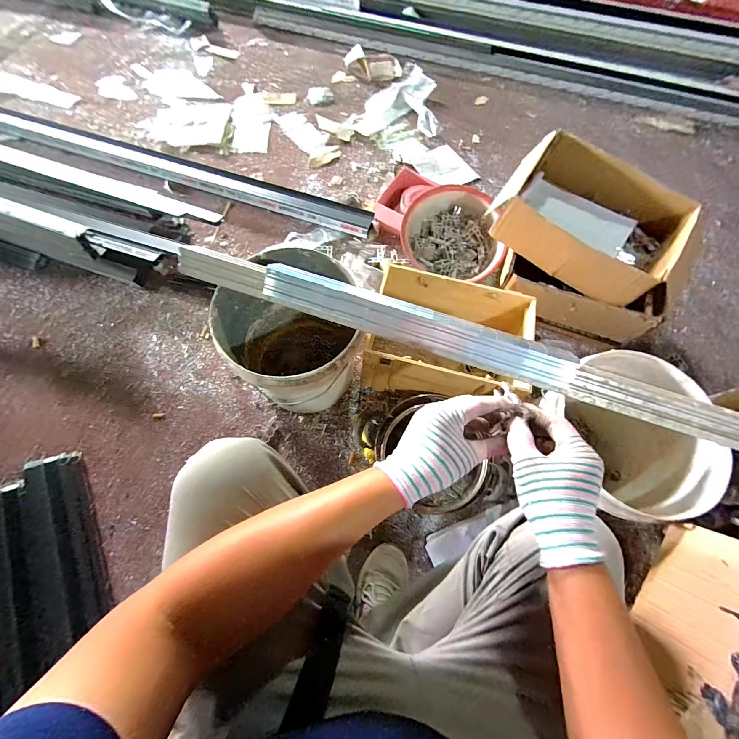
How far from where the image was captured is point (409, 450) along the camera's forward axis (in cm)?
37.2

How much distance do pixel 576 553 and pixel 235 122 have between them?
174.3cm

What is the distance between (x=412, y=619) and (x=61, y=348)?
114.2 centimetres

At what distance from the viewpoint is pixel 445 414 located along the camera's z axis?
1.185ft

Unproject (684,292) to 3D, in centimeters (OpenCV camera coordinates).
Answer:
(102.9, -25.1, 110.5)

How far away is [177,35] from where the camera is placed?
1625 mm

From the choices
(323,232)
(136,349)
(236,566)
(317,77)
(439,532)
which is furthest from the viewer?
(317,77)

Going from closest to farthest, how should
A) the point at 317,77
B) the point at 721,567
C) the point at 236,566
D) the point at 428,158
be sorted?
the point at 236,566 < the point at 721,567 < the point at 428,158 < the point at 317,77

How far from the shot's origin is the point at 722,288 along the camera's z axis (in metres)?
1.133

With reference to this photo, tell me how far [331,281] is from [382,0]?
2134 millimetres

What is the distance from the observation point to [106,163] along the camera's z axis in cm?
122.5

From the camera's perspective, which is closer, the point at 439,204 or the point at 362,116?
the point at 439,204

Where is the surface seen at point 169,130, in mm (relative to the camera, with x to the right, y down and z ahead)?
(-782, -933, 1321)

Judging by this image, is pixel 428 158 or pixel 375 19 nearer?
pixel 428 158

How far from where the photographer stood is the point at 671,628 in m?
0.471

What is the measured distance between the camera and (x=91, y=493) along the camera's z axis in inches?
31.28

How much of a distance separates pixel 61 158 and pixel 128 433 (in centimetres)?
124.4

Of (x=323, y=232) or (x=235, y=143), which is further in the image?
(x=235, y=143)

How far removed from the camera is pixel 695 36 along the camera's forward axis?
1636 millimetres

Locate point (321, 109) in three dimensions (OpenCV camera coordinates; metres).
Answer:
(-0.202, -1.100, 1.431)

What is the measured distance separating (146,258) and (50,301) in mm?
325

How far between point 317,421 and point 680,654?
0.753 m

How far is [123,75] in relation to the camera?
58.28 inches
